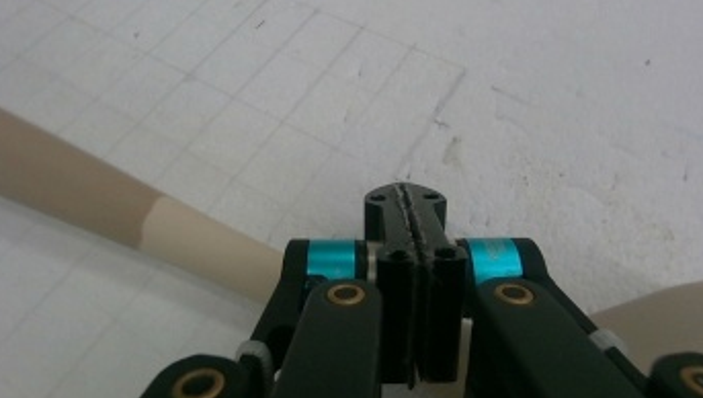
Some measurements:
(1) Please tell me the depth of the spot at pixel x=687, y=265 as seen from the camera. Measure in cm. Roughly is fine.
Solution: 11 cm or so.
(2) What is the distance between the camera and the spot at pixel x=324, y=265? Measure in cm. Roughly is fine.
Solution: Maybe 8 cm.
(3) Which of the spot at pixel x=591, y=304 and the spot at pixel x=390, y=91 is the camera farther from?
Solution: The spot at pixel x=390, y=91 is farther.
